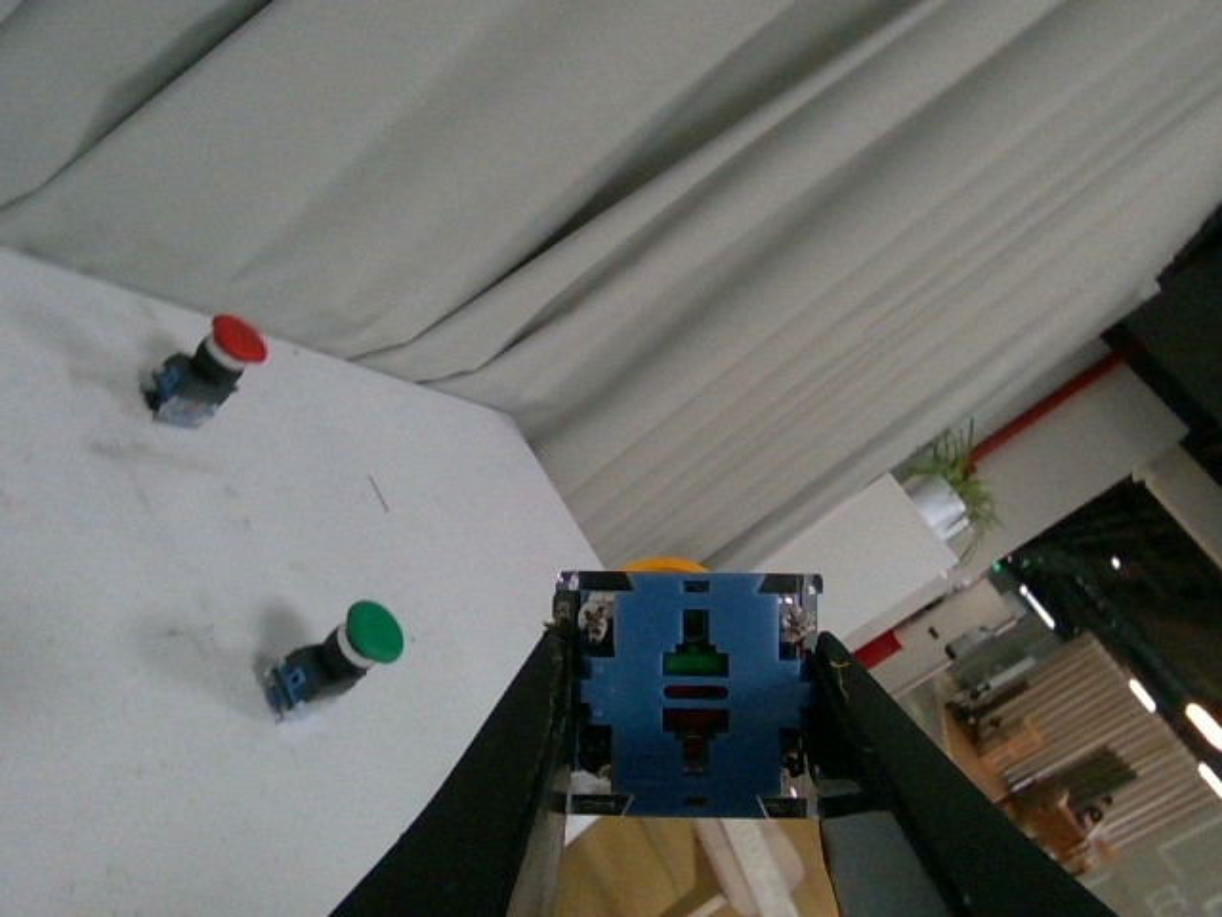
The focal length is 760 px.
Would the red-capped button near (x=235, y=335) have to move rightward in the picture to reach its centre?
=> yes
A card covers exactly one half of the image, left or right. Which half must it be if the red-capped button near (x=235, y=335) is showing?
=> right
